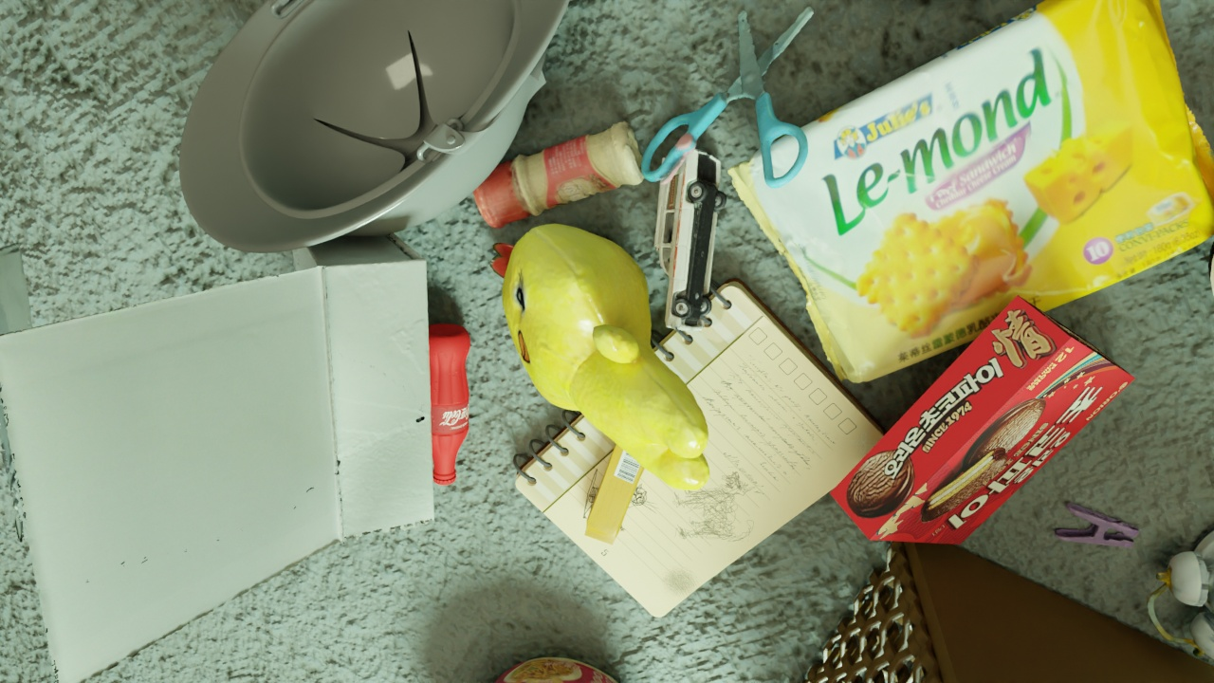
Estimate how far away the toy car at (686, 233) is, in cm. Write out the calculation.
Edges: (699, 150), (686, 342)
True size ≈ 12.2 cm
Size in pixels = √((699 − 686)² + (342 − 150)²) = 192 px
Focal length ≈ 870 px
Distance from the camera = focal length × true size / size in pixels = 870 × 12.2 / 192 = 55.3 cm
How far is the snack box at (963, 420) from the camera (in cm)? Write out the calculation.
Edges: (1068, 330), (868, 539)
True size ≈ 17.4 cm
Size in pixels = √((1068 − 868)² + (539 − 330)²) = 289 px
Distance from the camera = focal length × true size / size in pixels = 870 × 17.4 / 289 = 52.4 cm
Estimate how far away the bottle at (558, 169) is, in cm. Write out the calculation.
Edges: (476, 204), (639, 149)
True size ≈ 11.1 cm
Size in pixels = √((639 − 476)² + (204 − 149)²) = 172 px
Distance from the camera = focal length × true size / size in pixels = 870 × 11.1 / 172 = 56.1 cm
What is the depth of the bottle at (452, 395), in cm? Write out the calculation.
Edges: (449, 324), (449, 484)
True size ≈ 11.6 cm
Size in pixels = 484 − 324 = 160 px
Distance from the camera = focal length × true size / size in pixels = 870 × 11.6 / 160 = 63.1 cm
